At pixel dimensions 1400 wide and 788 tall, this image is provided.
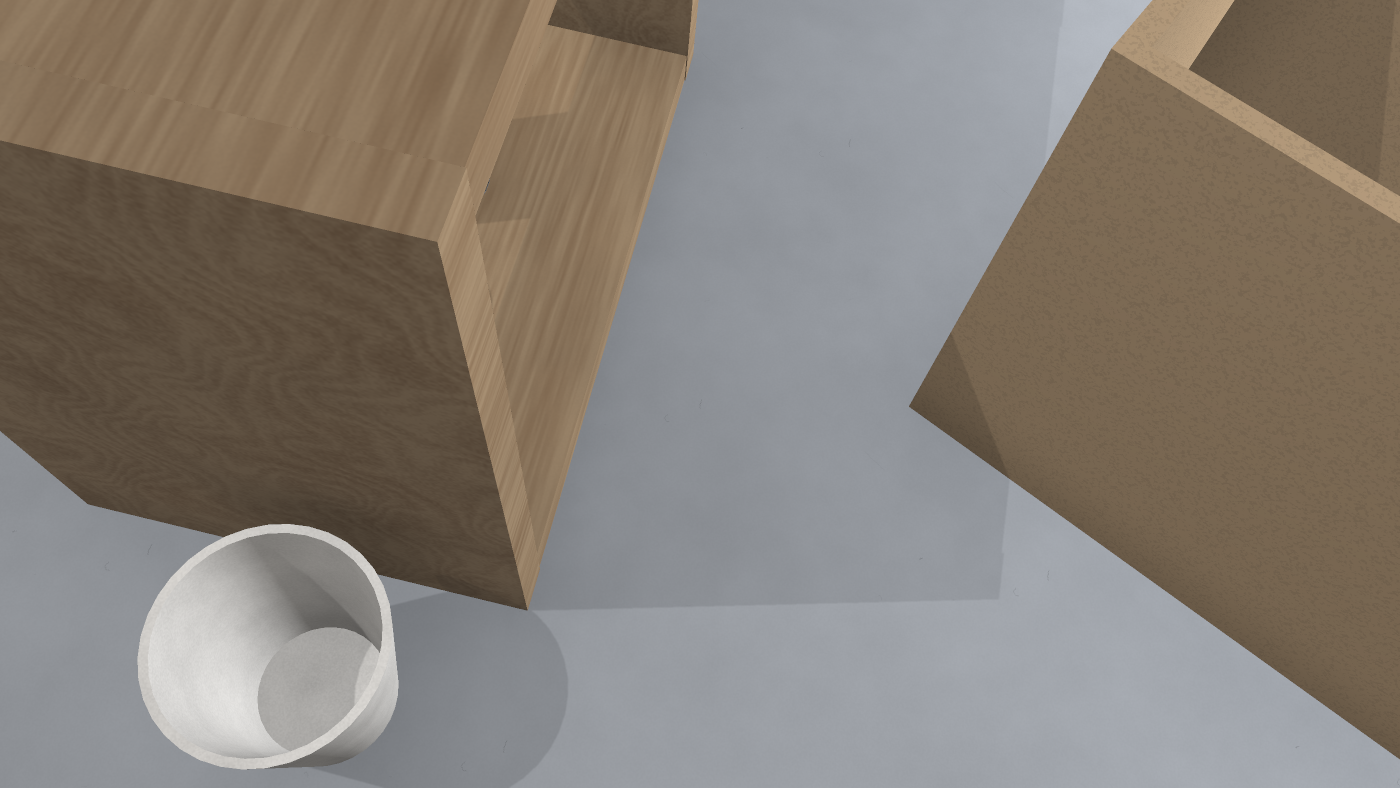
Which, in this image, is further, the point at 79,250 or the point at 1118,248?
the point at 1118,248

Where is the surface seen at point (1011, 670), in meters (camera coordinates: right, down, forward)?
(0.122, 0.108, 0.445)

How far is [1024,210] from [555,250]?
213 millimetres

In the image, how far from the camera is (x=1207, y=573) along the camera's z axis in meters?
0.436

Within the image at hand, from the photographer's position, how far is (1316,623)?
0.413m

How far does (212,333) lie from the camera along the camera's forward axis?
268 millimetres

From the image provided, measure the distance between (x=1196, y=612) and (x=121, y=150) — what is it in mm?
418

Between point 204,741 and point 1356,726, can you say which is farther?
point 1356,726

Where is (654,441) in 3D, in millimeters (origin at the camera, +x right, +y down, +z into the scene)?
(-19, 20, 476)

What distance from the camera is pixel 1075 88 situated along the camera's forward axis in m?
0.577

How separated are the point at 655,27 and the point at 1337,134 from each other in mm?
303

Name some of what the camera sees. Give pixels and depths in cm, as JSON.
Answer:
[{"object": "cup", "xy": [271, 651], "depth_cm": 42.1}]

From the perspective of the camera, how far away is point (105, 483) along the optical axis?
16.25 inches

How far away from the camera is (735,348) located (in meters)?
0.498

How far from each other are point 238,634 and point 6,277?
0.172m

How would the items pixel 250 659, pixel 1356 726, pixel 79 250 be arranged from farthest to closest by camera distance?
1. pixel 1356 726
2. pixel 250 659
3. pixel 79 250

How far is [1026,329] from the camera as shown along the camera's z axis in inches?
15.76

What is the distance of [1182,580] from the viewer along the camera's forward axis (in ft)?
1.478
